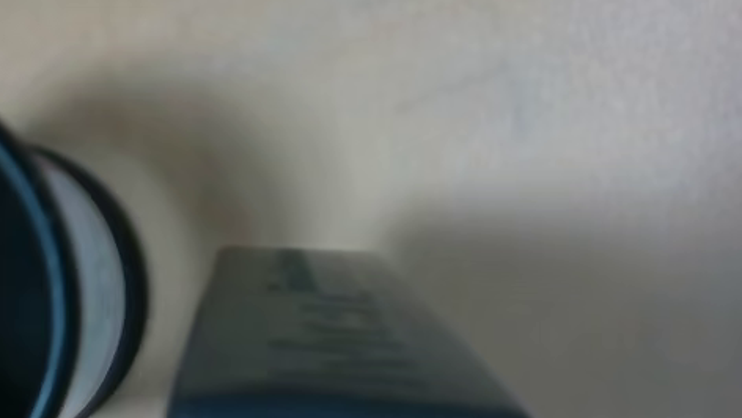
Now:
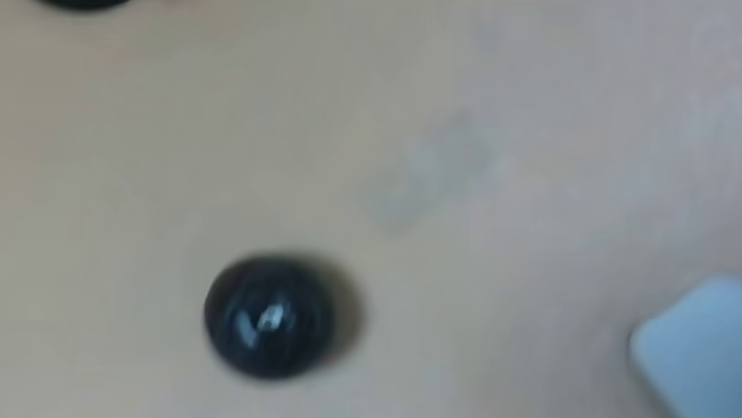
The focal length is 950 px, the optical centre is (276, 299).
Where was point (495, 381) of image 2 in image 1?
out of view
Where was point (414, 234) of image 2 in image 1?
out of view
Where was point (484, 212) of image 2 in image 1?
out of view
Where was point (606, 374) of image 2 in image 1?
out of view
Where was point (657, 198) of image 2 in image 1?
out of view
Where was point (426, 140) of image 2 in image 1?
out of view
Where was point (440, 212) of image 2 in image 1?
out of view
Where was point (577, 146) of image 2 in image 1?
out of view
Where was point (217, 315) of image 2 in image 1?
out of view
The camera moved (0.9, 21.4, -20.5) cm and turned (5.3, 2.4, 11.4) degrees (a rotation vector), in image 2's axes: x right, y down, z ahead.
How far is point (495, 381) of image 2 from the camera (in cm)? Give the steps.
Same point in image 1: out of view, so can't triangulate
Depth by eye ≈ 44.8 cm
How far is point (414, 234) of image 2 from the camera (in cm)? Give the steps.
Same point in image 1: out of view, so can't triangulate
Depth by eye ≈ 45.1 cm
